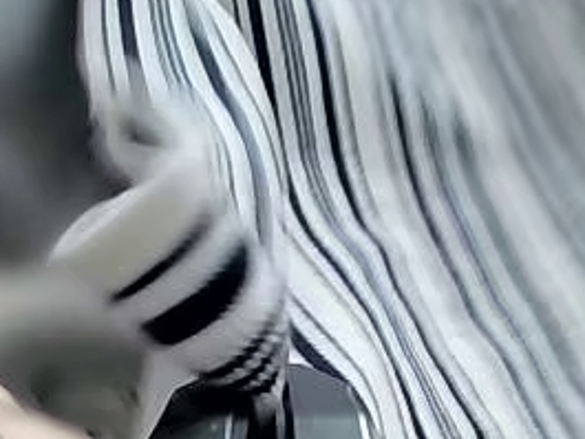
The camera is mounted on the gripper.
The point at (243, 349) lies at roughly 7.4 centimeters from the camera.
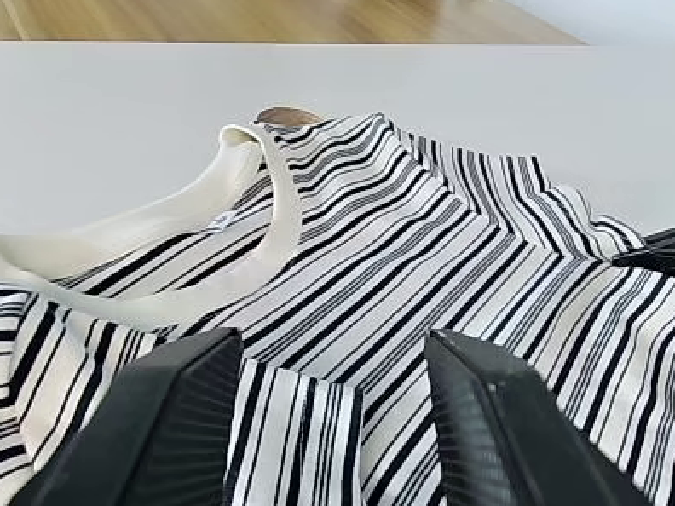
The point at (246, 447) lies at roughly 16.7 centimeters from the camera.
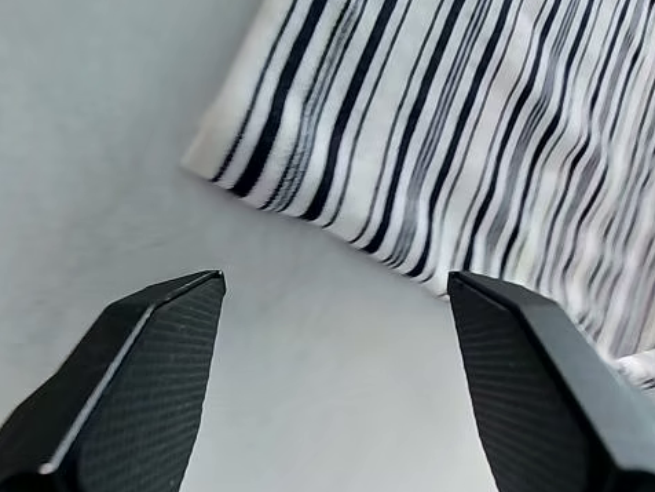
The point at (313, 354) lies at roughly 13.5 centimeters from the camera.
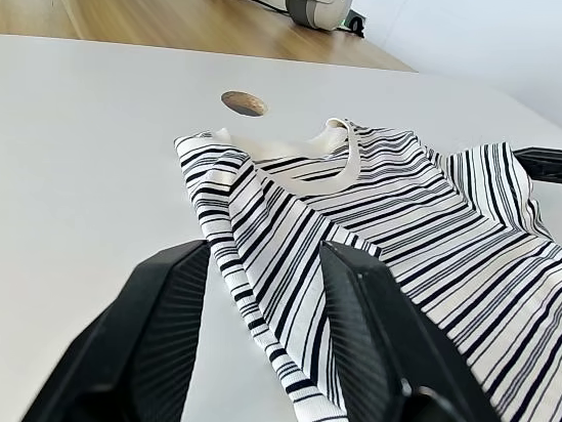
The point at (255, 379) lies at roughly 14.5 centimeters from the camera.
